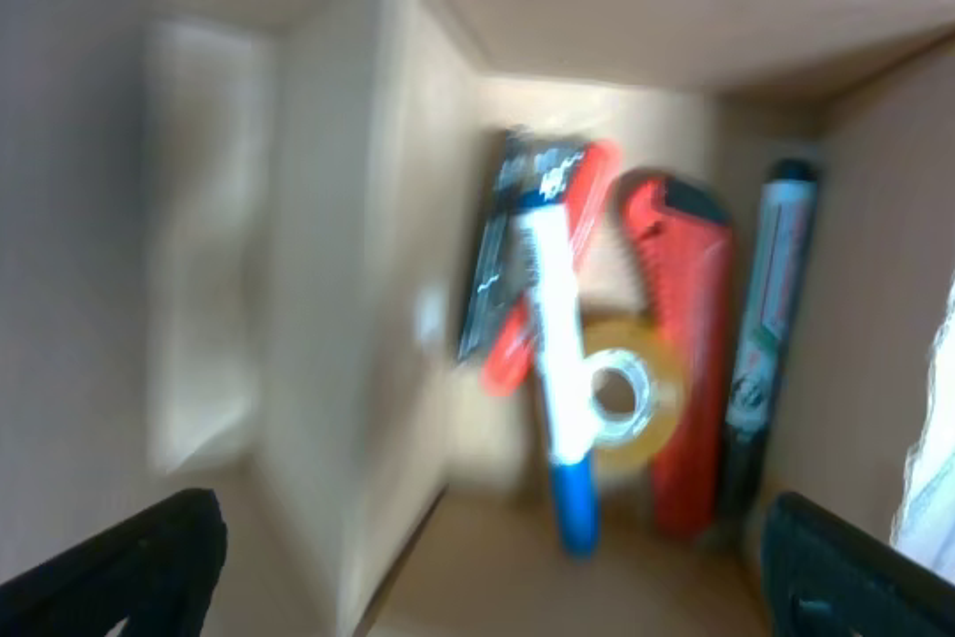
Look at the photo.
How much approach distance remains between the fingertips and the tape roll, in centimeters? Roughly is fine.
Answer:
12
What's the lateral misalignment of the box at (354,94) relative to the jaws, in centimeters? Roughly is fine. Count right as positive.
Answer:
-4
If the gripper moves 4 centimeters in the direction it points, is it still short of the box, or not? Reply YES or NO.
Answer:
YES
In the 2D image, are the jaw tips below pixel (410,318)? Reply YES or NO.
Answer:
YES
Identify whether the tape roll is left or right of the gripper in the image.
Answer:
right
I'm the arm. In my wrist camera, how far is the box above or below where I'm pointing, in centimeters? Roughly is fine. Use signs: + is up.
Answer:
6
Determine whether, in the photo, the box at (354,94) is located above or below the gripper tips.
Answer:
above
